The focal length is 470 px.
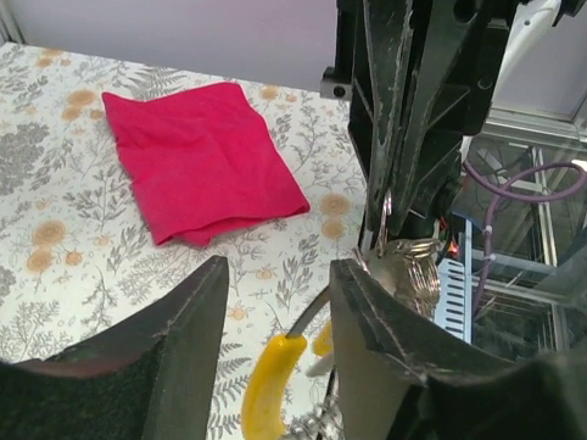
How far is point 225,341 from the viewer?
0.49 metres

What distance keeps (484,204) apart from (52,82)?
70.3cm

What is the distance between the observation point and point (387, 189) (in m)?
0.16

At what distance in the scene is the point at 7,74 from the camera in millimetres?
786

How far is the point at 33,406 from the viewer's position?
0.04 metres

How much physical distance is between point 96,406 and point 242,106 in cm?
70.2

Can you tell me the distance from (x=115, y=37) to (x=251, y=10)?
0.912ft

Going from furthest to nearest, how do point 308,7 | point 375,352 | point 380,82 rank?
point 308,7
point 380,82
point 375,352

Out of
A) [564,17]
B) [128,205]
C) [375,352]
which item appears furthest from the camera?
[564,17]

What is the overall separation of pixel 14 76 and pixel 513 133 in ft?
2.71

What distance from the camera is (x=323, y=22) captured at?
740 millimetres

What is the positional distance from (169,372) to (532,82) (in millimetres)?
794

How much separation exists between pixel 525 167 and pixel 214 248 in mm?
462

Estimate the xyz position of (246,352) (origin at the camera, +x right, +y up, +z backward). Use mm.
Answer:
(-48, -134, -481)

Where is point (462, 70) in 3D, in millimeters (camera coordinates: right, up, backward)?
(70, 62, -194)

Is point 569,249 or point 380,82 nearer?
point 380,82

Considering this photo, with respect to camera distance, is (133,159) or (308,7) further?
(308,7)

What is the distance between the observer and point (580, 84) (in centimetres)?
71.0

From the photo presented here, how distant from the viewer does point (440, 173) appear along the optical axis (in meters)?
0.20

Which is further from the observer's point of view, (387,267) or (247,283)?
(247,283)

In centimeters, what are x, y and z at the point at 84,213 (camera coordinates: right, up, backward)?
(-26.4, 0.8, -59.3)

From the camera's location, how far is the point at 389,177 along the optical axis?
16.2 centimetres

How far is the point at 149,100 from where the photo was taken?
74.3cm
